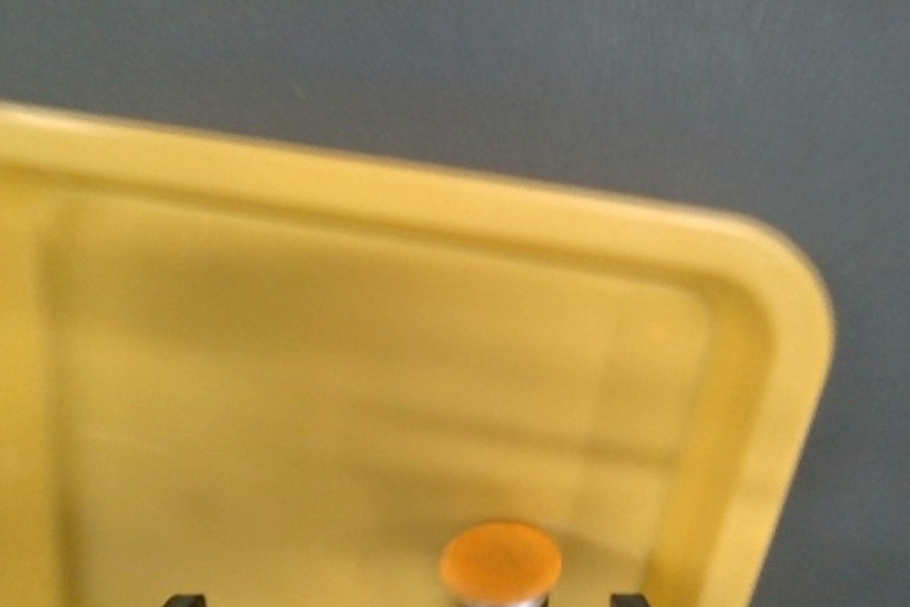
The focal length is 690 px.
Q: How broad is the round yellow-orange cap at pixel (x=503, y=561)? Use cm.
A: 3.7 cm
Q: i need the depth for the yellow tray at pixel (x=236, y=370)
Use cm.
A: 22.9 cm
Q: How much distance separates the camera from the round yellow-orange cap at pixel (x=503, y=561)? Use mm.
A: 216 mm
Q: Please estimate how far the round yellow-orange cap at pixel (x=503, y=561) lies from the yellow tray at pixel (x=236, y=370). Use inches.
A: 4.2 in
